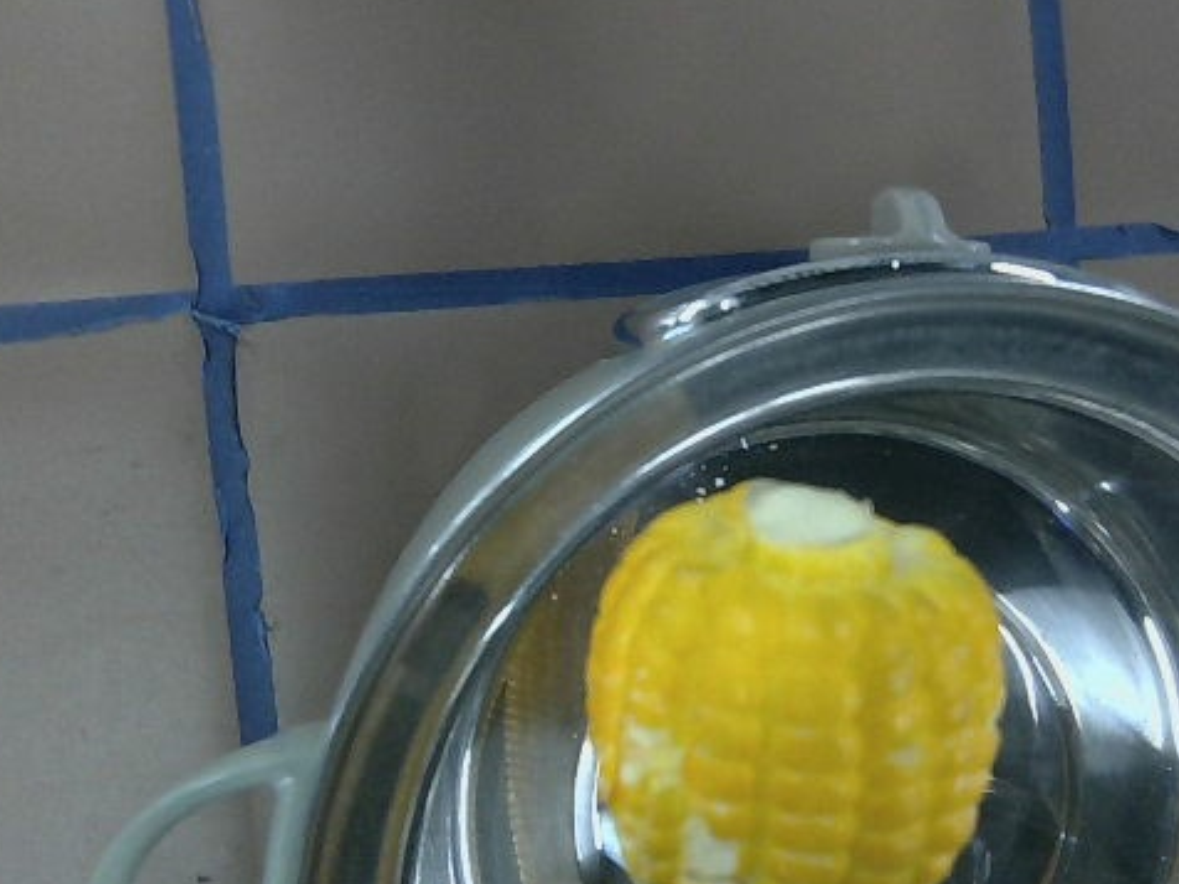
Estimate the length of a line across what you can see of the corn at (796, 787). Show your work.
Physical size: about 4.4 cm
Endpoints: (603, 787), (984, 787)
Size in the image = 984 - 603 = 381 px
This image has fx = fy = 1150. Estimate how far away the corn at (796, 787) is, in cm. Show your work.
Depth = focal length * physical size / size in the image = 1150 * 4.4 / 381 = 13.3 cm
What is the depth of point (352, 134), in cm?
30.8
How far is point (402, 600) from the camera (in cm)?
18.7
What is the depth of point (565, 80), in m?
0.316
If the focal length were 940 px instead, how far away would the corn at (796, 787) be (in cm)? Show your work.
Depth = focal length * physical size / size in the image = 940 * 4.4 / 381 = 10.9 cm
